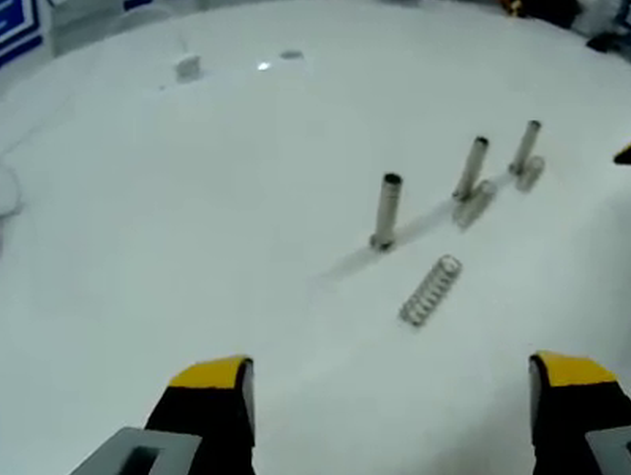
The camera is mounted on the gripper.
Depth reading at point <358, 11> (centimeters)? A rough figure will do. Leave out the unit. 75
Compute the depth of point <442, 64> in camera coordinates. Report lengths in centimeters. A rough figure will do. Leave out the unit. 48
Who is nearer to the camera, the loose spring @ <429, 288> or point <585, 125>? loose spring @ <429, 288>
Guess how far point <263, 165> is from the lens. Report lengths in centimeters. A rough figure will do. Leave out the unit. 29
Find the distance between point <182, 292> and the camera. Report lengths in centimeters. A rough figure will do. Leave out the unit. 21
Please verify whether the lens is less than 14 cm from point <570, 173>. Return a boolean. False
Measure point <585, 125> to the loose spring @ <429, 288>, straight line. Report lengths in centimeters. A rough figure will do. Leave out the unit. 41
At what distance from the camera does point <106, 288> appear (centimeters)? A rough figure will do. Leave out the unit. 20
